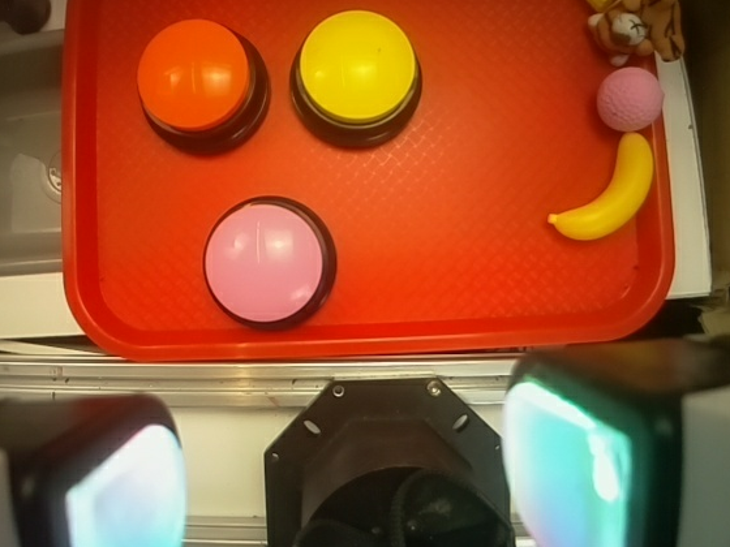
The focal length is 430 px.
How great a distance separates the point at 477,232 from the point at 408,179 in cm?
6.0

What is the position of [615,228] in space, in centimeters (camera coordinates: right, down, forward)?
(16.5, -2.9, 28.0)

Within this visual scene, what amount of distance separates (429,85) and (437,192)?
0.247 feet

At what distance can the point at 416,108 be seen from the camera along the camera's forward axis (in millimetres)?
294

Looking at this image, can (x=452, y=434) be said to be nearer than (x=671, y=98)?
Yes

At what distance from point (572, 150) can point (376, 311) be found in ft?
0.589

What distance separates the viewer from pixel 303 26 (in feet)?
0.955

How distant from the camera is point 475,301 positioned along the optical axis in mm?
297

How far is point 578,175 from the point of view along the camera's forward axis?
0.989 ft

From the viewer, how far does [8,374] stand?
0.290 m

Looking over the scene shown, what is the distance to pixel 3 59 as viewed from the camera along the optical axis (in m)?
0.292

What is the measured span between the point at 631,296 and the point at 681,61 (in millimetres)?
190

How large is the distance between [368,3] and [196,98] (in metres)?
0.140

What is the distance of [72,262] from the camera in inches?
11.02

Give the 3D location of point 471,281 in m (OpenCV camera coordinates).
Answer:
(0.073, 0.006, 0.296)

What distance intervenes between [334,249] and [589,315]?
183mm

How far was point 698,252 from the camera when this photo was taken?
1.020 ft

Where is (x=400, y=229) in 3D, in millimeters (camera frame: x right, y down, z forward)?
(24, -30, 294)

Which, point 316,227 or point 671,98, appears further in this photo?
point 671,98

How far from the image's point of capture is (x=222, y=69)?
10.15 inches
